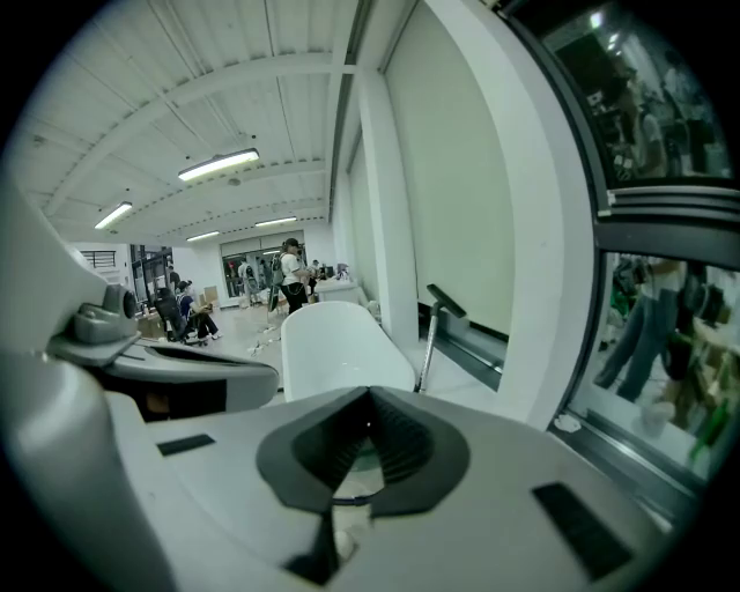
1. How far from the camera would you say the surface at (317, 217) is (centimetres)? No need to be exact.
459cm.
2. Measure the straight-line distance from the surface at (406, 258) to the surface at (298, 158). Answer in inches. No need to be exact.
108in.
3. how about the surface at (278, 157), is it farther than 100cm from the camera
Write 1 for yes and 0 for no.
1
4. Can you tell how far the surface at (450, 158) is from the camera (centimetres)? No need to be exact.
58cm.
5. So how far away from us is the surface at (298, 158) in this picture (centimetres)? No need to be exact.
229cm.
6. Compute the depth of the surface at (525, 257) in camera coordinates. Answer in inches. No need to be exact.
9in.
